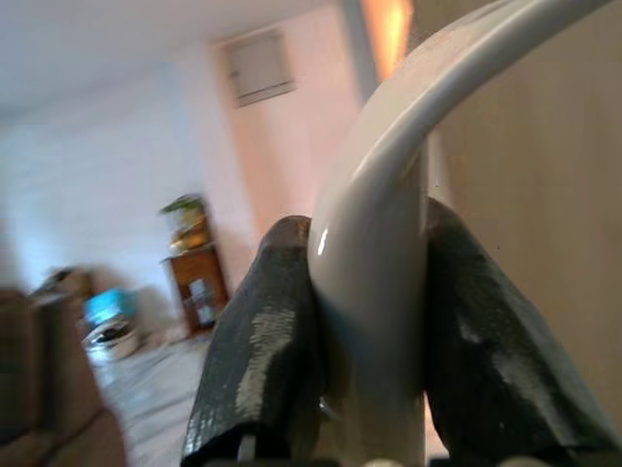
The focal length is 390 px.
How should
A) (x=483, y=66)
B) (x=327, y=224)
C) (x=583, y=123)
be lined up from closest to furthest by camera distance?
1. (x=327, y=224)
2. (x=483, y=66)
3. (x=583, y=123)

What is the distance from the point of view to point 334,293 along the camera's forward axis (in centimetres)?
6.4

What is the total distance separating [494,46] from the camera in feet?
0.28

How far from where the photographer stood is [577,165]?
82.3cm

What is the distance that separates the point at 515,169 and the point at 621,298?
361mm

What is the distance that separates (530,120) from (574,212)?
0.22 metres

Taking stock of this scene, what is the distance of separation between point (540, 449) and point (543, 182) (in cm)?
89.6

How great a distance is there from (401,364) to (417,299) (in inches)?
0.48

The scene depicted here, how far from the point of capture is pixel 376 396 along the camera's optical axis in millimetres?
70

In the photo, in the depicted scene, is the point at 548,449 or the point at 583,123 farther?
the point at 583,123

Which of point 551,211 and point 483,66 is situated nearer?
point 483,66

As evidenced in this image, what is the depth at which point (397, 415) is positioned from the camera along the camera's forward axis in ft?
0.23

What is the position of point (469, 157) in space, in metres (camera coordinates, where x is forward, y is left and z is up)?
(0.851, -0.343, 0.152)

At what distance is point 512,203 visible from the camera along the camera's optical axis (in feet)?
2.79

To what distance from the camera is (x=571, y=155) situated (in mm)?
822

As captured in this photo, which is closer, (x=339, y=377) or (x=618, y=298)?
(x=339, y=377)

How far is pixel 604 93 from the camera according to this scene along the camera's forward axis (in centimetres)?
80.5

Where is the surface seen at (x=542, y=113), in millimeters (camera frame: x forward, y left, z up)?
(820, -484, 238)

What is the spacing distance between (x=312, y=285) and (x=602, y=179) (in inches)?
38.37

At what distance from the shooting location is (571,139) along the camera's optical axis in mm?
819

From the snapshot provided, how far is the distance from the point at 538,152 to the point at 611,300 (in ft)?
1.18

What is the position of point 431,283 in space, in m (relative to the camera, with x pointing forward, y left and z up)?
(0.066, -0.020, -0.010)

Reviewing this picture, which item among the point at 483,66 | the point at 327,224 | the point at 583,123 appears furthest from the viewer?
the point at 583,123
